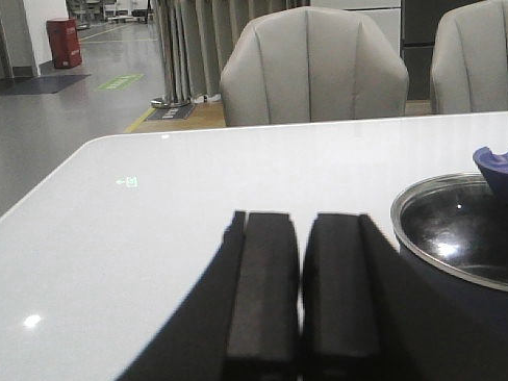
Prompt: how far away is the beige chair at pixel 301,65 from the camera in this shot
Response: 135.6 cm

